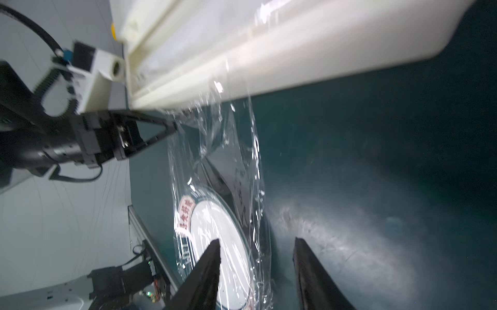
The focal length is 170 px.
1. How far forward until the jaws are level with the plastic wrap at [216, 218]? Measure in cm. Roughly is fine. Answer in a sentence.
Along where the gripper points, the separation between its tips and the plastic wrap at [216, 218] is 12 centimeters.
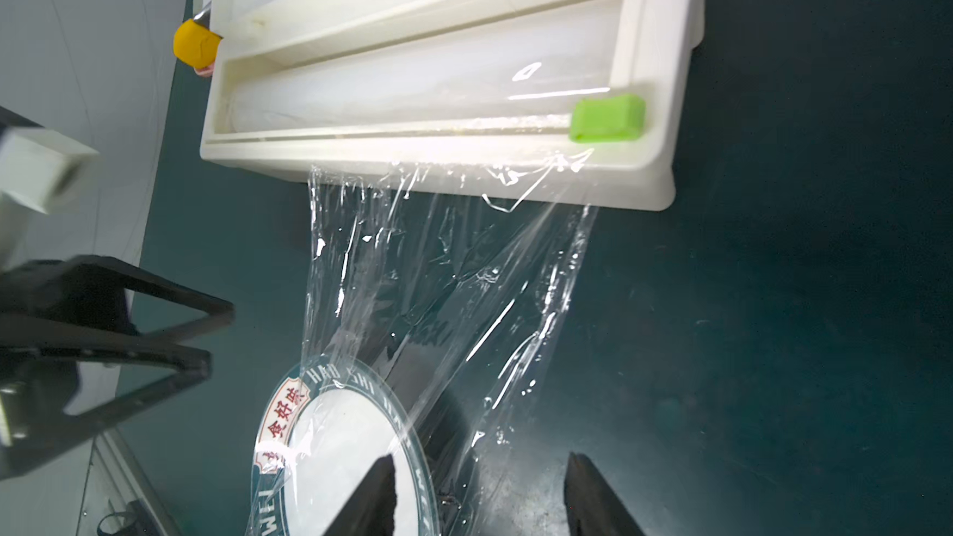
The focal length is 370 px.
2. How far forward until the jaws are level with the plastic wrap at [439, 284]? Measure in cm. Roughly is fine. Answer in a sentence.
Along where the gripper points, the separation between its tips and the plastic wrap at [439, 284] is 16 centimeters.
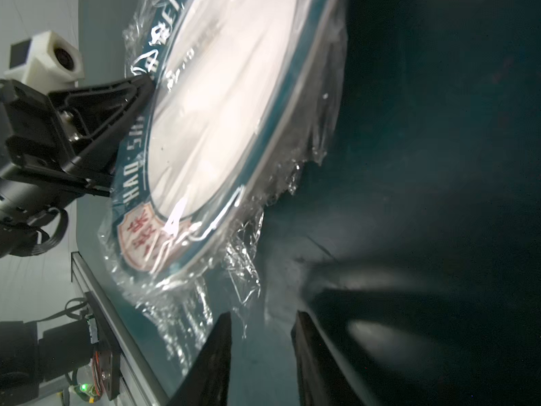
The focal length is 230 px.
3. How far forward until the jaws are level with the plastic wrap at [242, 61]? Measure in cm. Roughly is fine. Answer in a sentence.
Along where the gripper points, the separation between its tips and the plastic wrap at [242, 61] is 6 centimeters.
